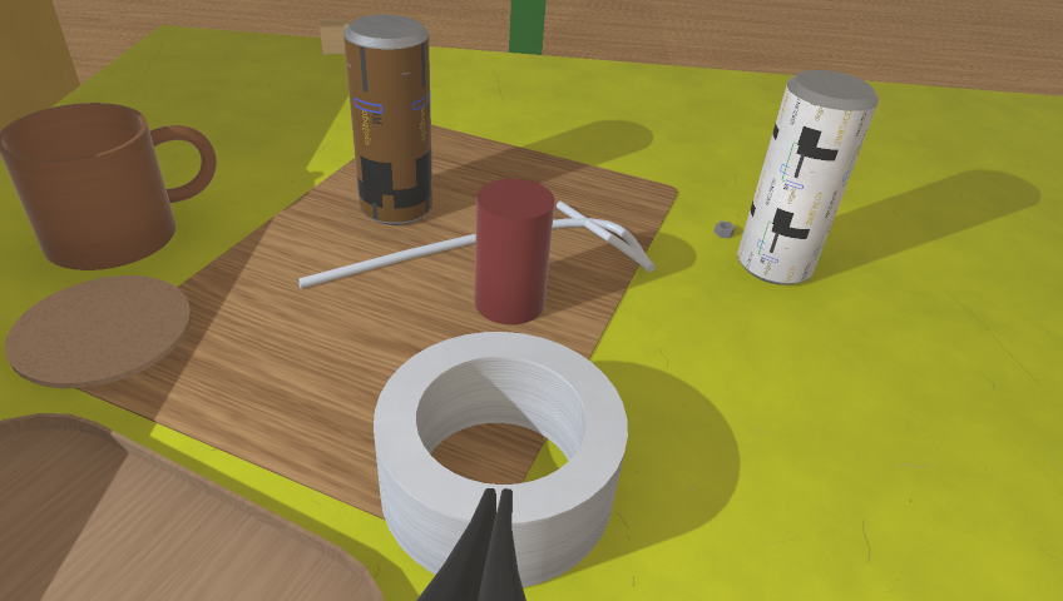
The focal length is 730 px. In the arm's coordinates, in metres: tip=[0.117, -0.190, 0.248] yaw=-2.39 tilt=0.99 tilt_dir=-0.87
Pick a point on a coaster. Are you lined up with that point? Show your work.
Coaster: at (98, 332)
Where the gripper would land if it went straight down: below the image
Offset right in the image: about -0.237 m
Offset up in the image: about 0.220 m
Image right, in the arm's axes = (cos(yaw), sin(yaw)) = (cos(-2.39), sin(-2.39)) = (-0.731, -0.683)
Image up, in the arm's axes = (-sin(yaw), cos(yaw)) = (0.683, -0.731)
Move = offset right * image right + offset up * image up = -0.237 * (-0.731, -0.683) + 0.220 * (0.683, -0.731) = (0.324, 0.001) m
Target = tip + move = (0.117, -0.190) + (0.324, 0.001) = (0.441, -0.189) m
Length of the move = sqrt(0.324^2 + 0.001^2) = 0.324 m
Lined up (within 0.02 m)? 0.324 >= 0.02, so no
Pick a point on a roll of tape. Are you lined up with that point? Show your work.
Roll of tape: at (509, 396)
Where the gripper would land if it went straight down: below the image
Offset right in the image: about -0.002 m
Offset up in the image: about 0.178 m
Image right, in the arm's axes = (cos(yaw), sin(yaw)) = (cos(-2.39), sin(-2.39)) = (-0.731, -0.683)
Image up, in the arm's axes = (-sin(yaw), cos(yaw)) = (0.683, -0.731)
Move = offset right * image right + offset up * image up = -0.002 * (-0.731, -0.683) + 0.178 * (0.683, -0.731) = (0.123, -0.129) m
Target = tip + move = (0.117, -0.190) + (0.123, -0.129) = (0.240, -0.319) m
Length of the move = sqrt(0.123^2 + (-0.129)^2) = 0.178 m
Lined up (within 0.02 m)? 0.178 >= 0.02, so no
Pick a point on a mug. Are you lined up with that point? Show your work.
Mug: at (100, 189)
Where the gripper would land if it went straight down: below the image
Offset right in the image: about -0.256 m
Offset up in the image: about 0.291 m
Image right, in the arm's axes = (cos(yaw), sin(yaw)) = (cos(-2.39), sin(-2.39)) = (-0.731, -0.683)
Image up, in the arm's axes = (-sin(yaw), cos(yaw)) = (0.683, -0.731)
Move = offset right * image right + offset up * image up = -0.256 * (-0.731, -0.683) + 0.291 * (0.683, -0.731) = (0.386, -0.038) m
Target = tip + move = (0.117, -0.190) + (0.386, -0.038) = (0.503, -0.228) m
Length of the move = sqrt(0.386^2 + (-0.038)^2) = 0.388 m
Lined up (within 0.02 m)? 0.388 >= 0.02, so no
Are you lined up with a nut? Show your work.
Nut: at (725, 229)
Where the gripper would land if it went straight down: below the image
Offset right in the image: about 0.146 m
Offset up in the image: about 0.378 m
Image right, in the arm's axes = (cos(yaw), sin(yaw)) = (cos(-2.39), sin(-2.39)) = (-0.731, -0.683)
Image up, in the arm's axes = (-sin(yaw), cos(yaw)) = (0.683, -0.731)
Move = offset right * image right + offset up * image up = 0.146 * (-0.731, -0.683) + 0.378 * (0.683, -0.731) = (0.151, -0.376) m
Target = tip + move = (0.117, -0.190) + (0.151, -0.376) = (0.268, -0.566) m
Length of the move = sqrt(0.151^2 + (-0.376)^2) = 0.405 m
Lined up (within 0.02 m)? 0.405 >= 0.02, so no
